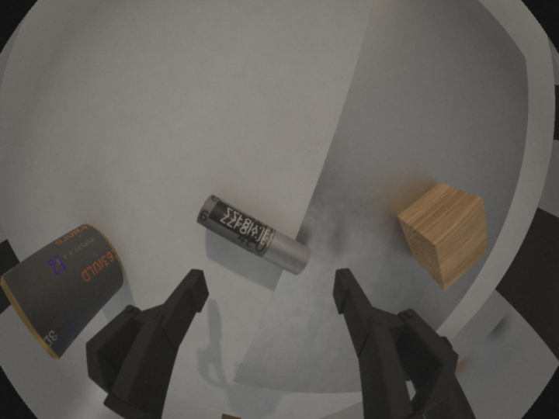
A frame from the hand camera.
How far into the scene is the block, counting from the camera?
Options: 0.074 meters | 0.017 meters | 0.036 meters | 0.008 meters
Answer:
0.074 meters
The battery, left or right of the fingertips, and how much? (Unit: meters)
Answer:
Left 0.007 meters.
distance left right from fingers to the can?
Options: left 0.138 meters | right 0.138 meters
Answer:
left 0.138 meters
For alignment with the block, what lateral step should the arm take?
Options: left 0.089 meters | right 0.089 meters
Answer:
right 0.089 meters
The surface at (309, 165) — left of the gripper or not?
Options: Yes | No
Answer:
No
Along the approach axis, how far is the surface at (309, 165) ahead of the jaws? (Unit: meters)
Answer:
0.021 meters.
distance gripper fingertips→the surface at (212, 354)?
Options: 0.567 meters | 0.153 meters | 0.294 meters | 0.079 meters
Answer:
0.153 meters
